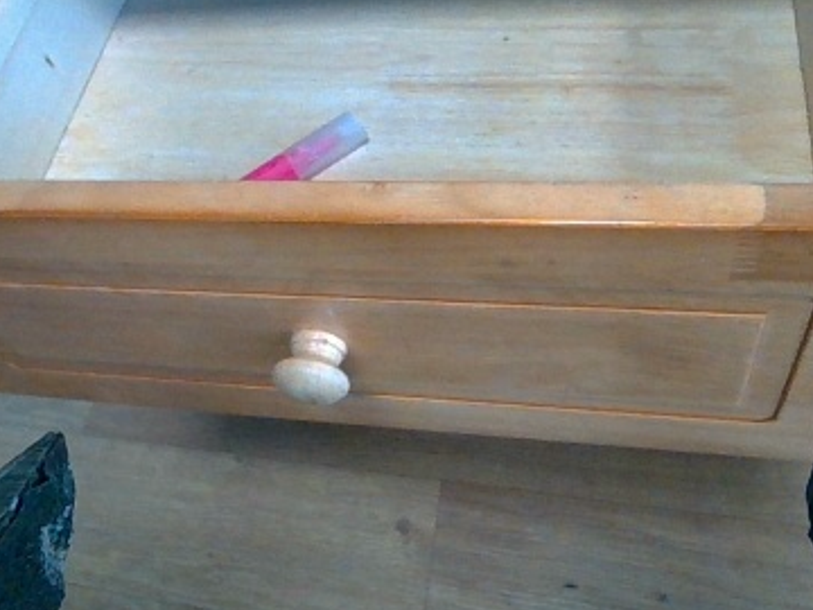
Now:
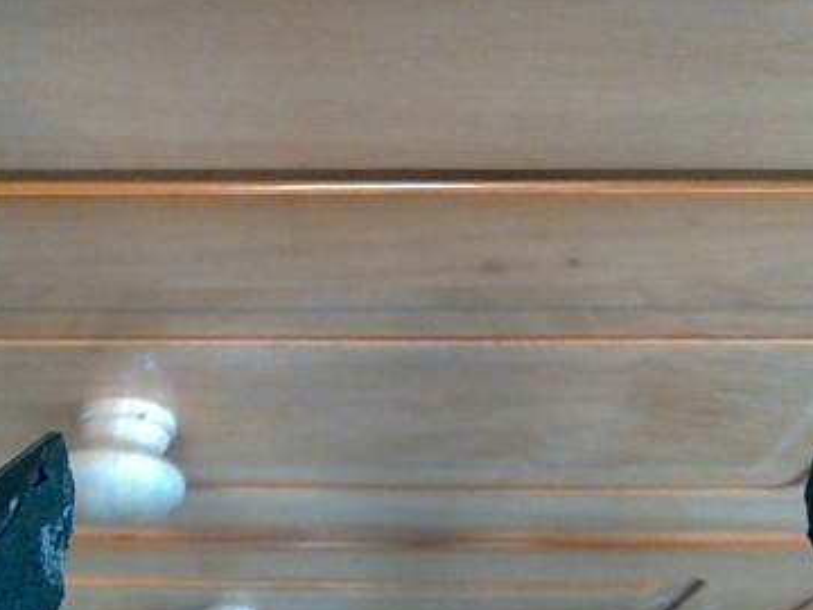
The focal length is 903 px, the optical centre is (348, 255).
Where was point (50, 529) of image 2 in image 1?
on the gripper
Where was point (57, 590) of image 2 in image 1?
on the gripper
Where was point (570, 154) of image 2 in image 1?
out of view
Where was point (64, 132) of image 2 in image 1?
out of view
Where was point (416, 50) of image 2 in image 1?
out of view
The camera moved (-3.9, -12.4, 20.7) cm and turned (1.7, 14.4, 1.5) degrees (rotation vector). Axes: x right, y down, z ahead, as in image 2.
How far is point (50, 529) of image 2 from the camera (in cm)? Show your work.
In image 1: it moves with the camera, so can't triangulate
Depth ≈ 9.3 cm
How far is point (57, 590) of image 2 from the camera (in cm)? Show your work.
In image 1: it moves with the camera, so can't triangulate
Depth ≈ 9.5 cm
